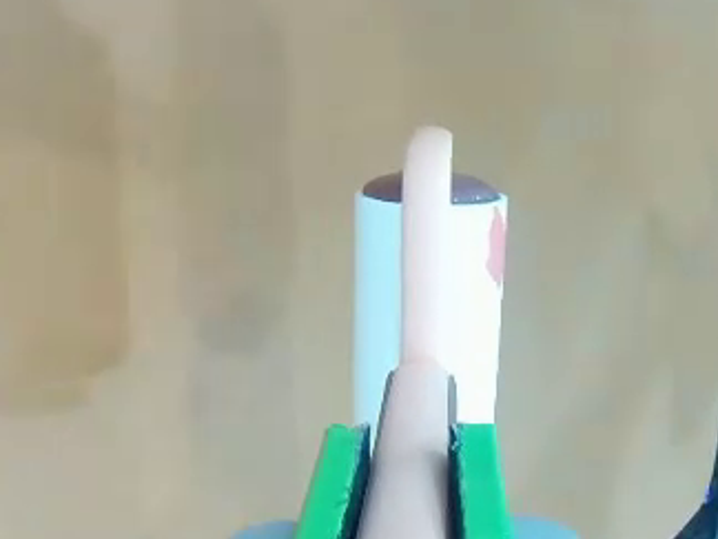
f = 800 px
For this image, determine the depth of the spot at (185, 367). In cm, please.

29.8

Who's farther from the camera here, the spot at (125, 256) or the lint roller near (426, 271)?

spot at (125, 256)

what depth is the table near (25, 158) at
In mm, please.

237

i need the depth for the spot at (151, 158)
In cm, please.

27.4

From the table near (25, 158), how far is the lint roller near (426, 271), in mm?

136

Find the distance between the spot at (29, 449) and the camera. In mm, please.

252

